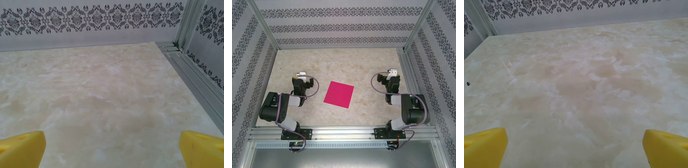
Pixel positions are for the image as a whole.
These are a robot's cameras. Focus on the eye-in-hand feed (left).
Prompt: In which lateral direction, left or right, does the rail seen at (196, 84) sit relative to the gripper?
Response: Right

Prompt: What is the depth value of the rail seen at (196, 84)?
Response: Approx. 38.3 cm

